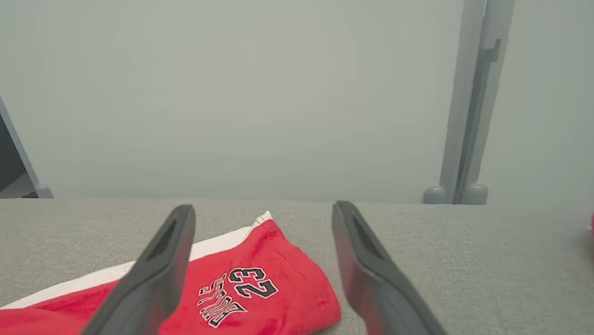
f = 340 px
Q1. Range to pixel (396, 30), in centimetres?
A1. ~58.4 centimetres

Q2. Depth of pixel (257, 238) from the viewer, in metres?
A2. ~0.314 metres

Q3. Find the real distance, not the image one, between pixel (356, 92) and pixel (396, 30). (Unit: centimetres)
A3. ~11.4 centimetres

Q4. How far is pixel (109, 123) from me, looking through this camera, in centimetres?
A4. ~70.6 centimetres

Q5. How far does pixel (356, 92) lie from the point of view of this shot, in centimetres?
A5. ~62.8 centimetres

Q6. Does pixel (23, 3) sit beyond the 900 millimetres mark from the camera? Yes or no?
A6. No

